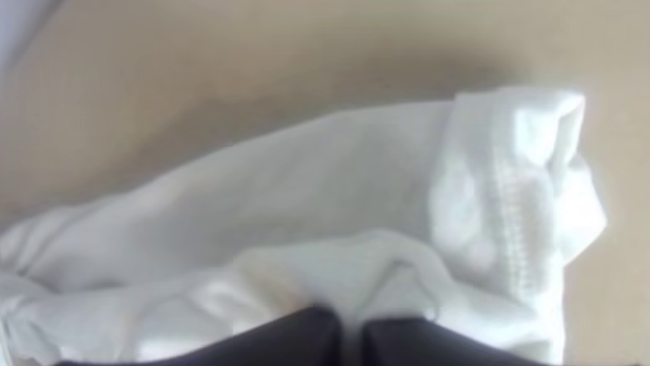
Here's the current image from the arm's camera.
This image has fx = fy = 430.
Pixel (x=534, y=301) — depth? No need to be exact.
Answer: around 4 inches
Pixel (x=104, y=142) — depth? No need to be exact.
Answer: around 11 inches
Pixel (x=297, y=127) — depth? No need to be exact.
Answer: around 7 inches
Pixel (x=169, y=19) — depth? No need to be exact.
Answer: around 9 inches
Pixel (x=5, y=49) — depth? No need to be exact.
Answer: around 23 inches
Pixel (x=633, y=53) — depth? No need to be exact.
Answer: around 4 inches
